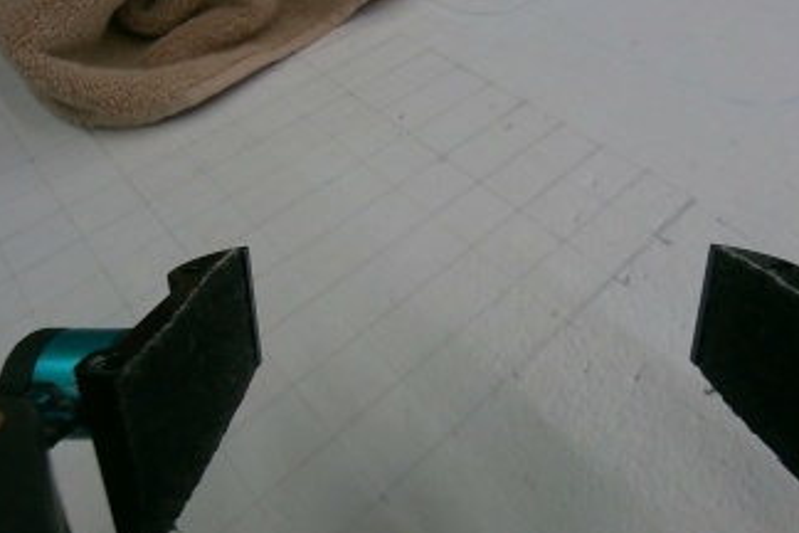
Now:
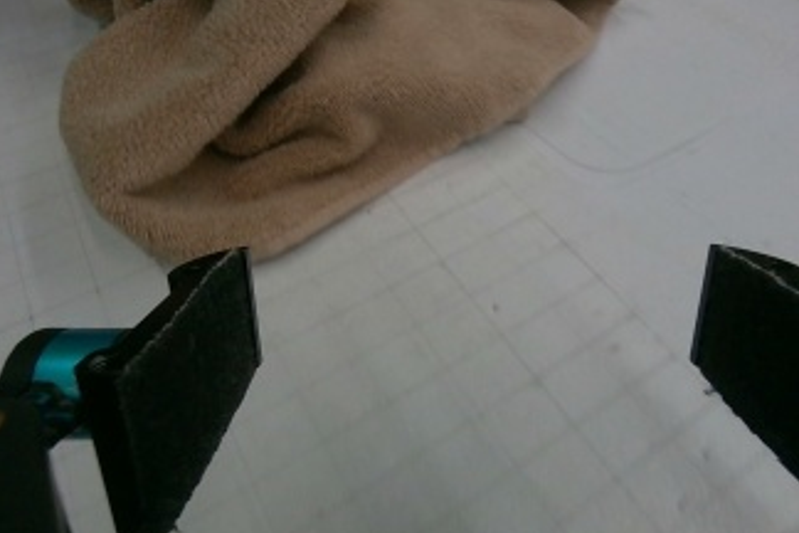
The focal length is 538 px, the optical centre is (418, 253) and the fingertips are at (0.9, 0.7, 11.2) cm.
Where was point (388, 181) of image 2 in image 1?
[295, 44]
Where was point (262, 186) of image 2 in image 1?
[177, 56]
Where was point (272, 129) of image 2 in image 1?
[177, 1]
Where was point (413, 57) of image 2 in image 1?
out of view
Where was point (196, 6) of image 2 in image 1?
out of view
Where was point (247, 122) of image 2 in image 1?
out of view
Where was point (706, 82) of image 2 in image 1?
out of view
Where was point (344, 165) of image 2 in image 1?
[251, 33]
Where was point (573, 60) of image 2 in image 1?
out of view
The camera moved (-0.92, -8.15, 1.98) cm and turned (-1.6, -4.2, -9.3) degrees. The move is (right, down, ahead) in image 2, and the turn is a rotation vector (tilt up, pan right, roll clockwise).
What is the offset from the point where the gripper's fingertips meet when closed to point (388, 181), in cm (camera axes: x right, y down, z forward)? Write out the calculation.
Same point in image 1: (295, 44)
Lens distortion: small
Without the rotation = (295, 44) rotated by (1.6, 4.2, 9.3) degrees = (371, 15)
Parallax in y = 15 - 181 = -166 px
Pixels from centre = 15 - 253 = -238 px
Depth = (focal length * move down - pixels from centre * move ahead) / parallax = (538 * (-8.15) - (-238) * 1.98) / (-166) = (-4384.7 - (-471.24)) / (-166) = -3913.46 / (-166) = 23.6 cm
Right of the camera = (x - centre x) * depth / focal length = (388 - 418) * 23.6 / 538 = -1.3 cm
Down from the camera = (y - centre y) * depth / focal length = (181 - 253) * 23.6 / 538 = -3.2 cm
From the fingertips = (right, down, depth) - fingertips = (-1.3, -3.2, 23.6) - (0.9, 0.7, 11.2) = (-2.2, -3.9, 12.4) cm
Would the fingertips close on that exact spot? no
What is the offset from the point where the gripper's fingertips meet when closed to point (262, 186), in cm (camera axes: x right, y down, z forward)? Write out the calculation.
Same point in image 1: (177, 56)
Lens distortion: small
Without the rotation = (177, 56) rotated by (1.6, 4.2, 9.3) degrees = (255, 12)
Parallax in y = 12 - 186 = -174 px
Pixels from centre = 12 - 253 = -241 px
Depth = (focal length * move down - pixels from centre * move ahead) / parallax = (538 * (-8.15) - (-241) * 1.98) / (-174) = (-4384.7 - (-477.18)) / (-174) = -3907.52 / (-174) = 22.5 cm
Right of the camera = (x - centre x) * depth / focal length = (262 - 418) * 22.5 / 538 = -6.5 cm
Down from the camera = (y - centre y) * depth / focal length = (186 - 253) * 22.5 / 538 = -2.8 cm
From the fingertips = (right, down, depth) - fingertips = (-6.5, -2.8, 22.5) - (0.9, 0.7, 11.2) = (-7.4, -3.5, 11.3) cm
Would the fingertips close on that exact spot? no
